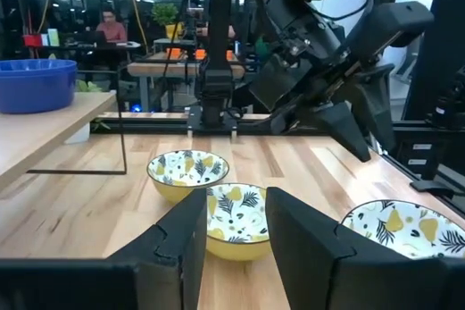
Prompt: Hit the glossy blue mini bowl at pixel <27, 86> sideways toward the farthest side edge of the frame. Which way is that, left or right?
(1) left
(2) right
Response: (2)

Prompt: From the viewpoint of someone looking out from the camera, is the glossy blue mini bowl at pixel <27, 86> on their left or right?
(1) right
(2) left
Response: (2)

